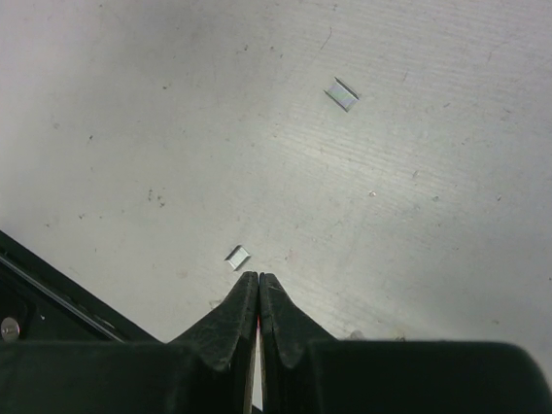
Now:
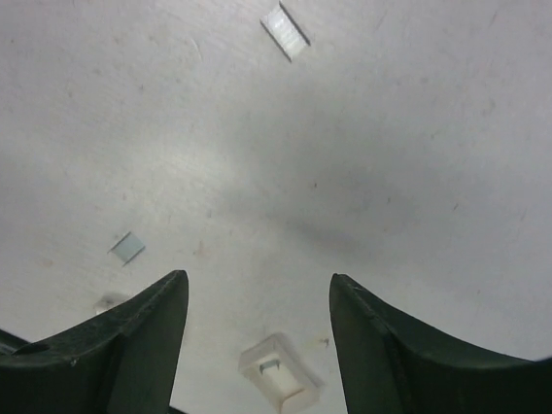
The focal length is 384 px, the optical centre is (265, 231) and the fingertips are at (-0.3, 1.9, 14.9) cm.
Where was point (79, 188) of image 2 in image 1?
[210, 215]
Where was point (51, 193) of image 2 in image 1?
[193, 221]
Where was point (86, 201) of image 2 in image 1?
[213, 224]
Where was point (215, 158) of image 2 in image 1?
[300, 184]
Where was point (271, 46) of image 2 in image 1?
[333, 104]
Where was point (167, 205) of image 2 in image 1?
[267, 222]
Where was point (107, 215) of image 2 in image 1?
[226, 232]
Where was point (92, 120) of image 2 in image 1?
[222, 169]
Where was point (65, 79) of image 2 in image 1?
[209, 147]
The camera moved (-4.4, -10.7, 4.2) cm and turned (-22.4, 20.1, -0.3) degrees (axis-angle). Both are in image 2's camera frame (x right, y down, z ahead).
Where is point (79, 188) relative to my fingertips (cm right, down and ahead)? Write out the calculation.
Match in image 1: (210, 215)
Lens distortion: small
Without the rotation = (210, 215) rotated by (22.4, -20.1, 0.3) degrees = (42, 38)
Shift in y = 38 − 188 = -150 px
Pixels from centre = 38 − 231 = -193 px
Depth = (focal length × move down − pixels from centre × move ahead) ÷ shift = (384 × (-10.7) − (-193) × 4.2) ÷ (-150) = (-4108.8 − (-810.6)) ÷ (-150) = -3298.2 ÷ (-150) = 22.0 cm
Right of the camera = (x − centre x) × depth ÷ focal length = (79 − 265) × 22.0 ÷ 384 = -10.7 cm
Down from the camera = (y − centre y) × depth ÷ focal length = (188 − 231) × 22.0 ÷ 384 = -2.5 cm
From the fingertips = (right, down, depth) − fingertips = (-10.7, -2.5, 22.0) − (-0.3, 1.9, 14.9) = (-10.4, -4.4, 7.1) cm
Is that point where the fingertips would close? no
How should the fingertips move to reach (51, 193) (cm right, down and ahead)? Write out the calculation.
Match in image 1: (193, 221)
Lens distortion: small
Without the rotation = (193, 221) rotated by (22.4, -20.1, 0.3) degrees = (19, 44)
Shift in y = 44 − 193 = -149 px
Pixels from centre = 44 − 231 = -187 px
Depth = (focal length × move down − pixels from centre × move ahead) ÷ shift = (384 × (-10.7) − (-187) × 4.2) ÷ (-149) = (-4108.8 − (-785.4)) ÷ (-149) = -3323.4 ÷ (-149) = 22.3 cm
Right of the camera = (x − centre x) × depth ÷ focal length = (51 − 265) × 22.3 ÷ 384 = -12.4 cm
Down from the camera = (y − centre y) × depth ÷ focal length = (193 − 231) × 22.3 ÷ 384 = -2.2 cm
From the fingertips = (right, down, depth) − fingertips = (-12.4, -2.2, 22.3) − (-0.3, 1.9, 14.9) = (-12.1, -4.1, 7.4) cm
Is that point where the fingertips would close? no
